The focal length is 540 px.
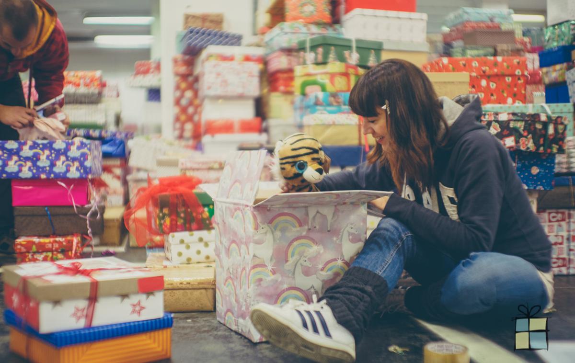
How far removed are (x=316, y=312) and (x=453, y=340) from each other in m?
0.50

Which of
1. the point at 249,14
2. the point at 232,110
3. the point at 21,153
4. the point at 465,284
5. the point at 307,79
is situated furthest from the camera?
the point at 249,14

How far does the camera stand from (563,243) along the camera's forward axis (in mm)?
2408

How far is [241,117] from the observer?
12.5ft

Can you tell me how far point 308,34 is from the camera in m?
3.56

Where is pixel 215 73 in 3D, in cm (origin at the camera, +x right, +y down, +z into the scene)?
(-49, -74, 366)

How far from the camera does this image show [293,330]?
3.92ft

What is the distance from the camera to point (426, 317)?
1692 mm

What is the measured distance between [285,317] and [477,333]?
69cm

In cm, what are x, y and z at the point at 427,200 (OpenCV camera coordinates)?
(43, 6, 164)

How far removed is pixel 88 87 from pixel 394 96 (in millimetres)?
3319

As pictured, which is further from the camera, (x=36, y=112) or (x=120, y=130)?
(x=120, y=130)

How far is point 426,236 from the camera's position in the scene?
58.1 inches

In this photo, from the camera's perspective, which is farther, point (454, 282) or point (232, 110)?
point (232, 110)

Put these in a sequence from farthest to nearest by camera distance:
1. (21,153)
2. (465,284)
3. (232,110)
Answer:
(232,110) > (21,153) > (465,284)

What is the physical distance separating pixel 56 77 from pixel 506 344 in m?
2.43

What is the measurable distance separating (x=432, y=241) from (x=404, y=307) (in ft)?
1.35

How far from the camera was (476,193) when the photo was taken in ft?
4.78

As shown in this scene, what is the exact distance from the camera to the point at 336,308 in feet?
4.21

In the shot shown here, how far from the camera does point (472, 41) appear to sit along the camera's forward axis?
3.52 m

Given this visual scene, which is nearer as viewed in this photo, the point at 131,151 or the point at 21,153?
the point at 21,153

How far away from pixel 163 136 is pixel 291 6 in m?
1.78

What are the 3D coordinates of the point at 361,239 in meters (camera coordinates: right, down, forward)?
(0.21, 0.17, 1.54)
